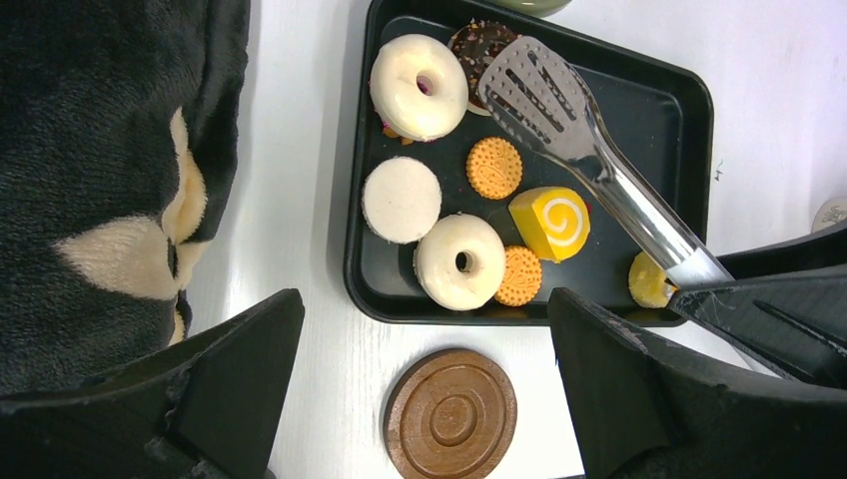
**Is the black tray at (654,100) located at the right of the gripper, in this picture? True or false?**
true

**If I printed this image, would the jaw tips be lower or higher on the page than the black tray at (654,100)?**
lower

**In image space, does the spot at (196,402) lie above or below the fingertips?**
below

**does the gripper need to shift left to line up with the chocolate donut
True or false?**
false

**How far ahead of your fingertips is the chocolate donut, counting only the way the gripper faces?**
231 millimetres

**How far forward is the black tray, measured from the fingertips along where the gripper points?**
288 millimetres

